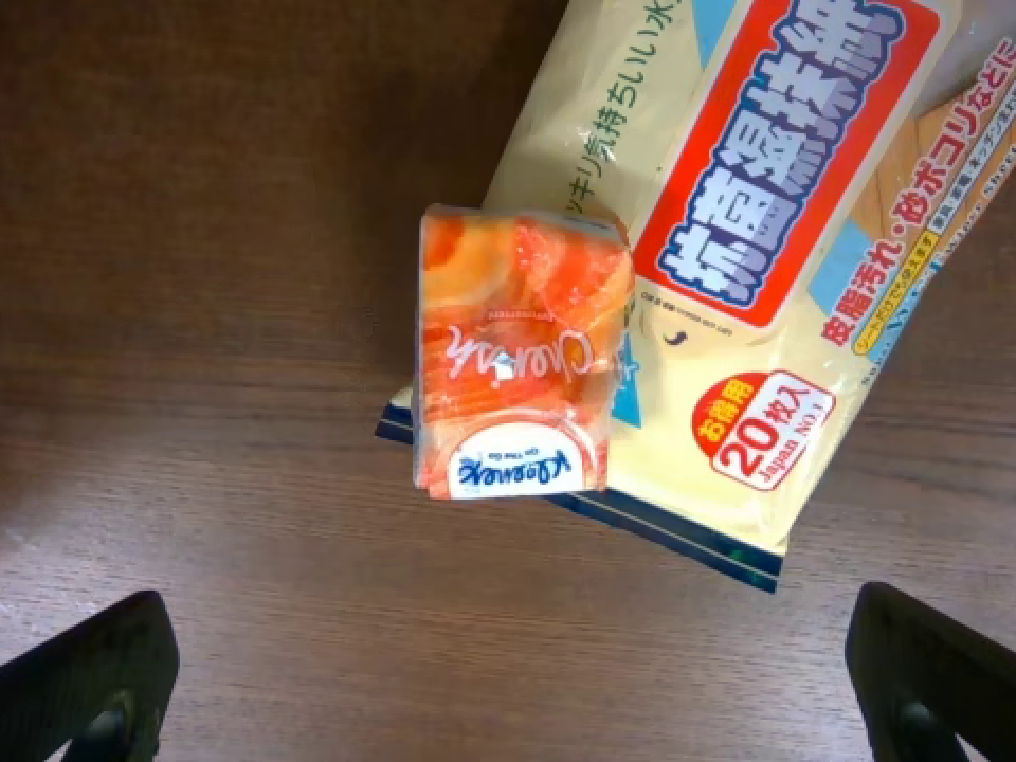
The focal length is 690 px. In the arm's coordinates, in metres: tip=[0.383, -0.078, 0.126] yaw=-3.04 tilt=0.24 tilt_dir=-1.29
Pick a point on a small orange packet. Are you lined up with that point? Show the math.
Small orange packet: at (525, 276)
Going straight down, the gripper lands at: (527, 441)
Error right in the image ≈ -0.001 m
Error up in the image ≈ 0.042 m
Image right, in the arm's axes = (cos(yaw), sin(yaw)) = (cos(-3.04), sin(-3.04)) = (-0.995, -0.101)
Image up, in the arm's axes = (-sin(yaw), cos(yaw)) = (0.101, -0.995)
Move = error right × image right + error up × image up = -0.001 × (-0.995, -0.101) + 0.042 × (0.101, -0.995) = (0.005, -0.042) m
New position = tip + move = (0.383, -0.078) + (0.005, -0.042) = (0.388, -0.120) m
Distance to move = √(0.005² + (-0.042)²) = 0.042 m
Lined up (within 0.02 m)? 0.042 ≥ 0.02, so no
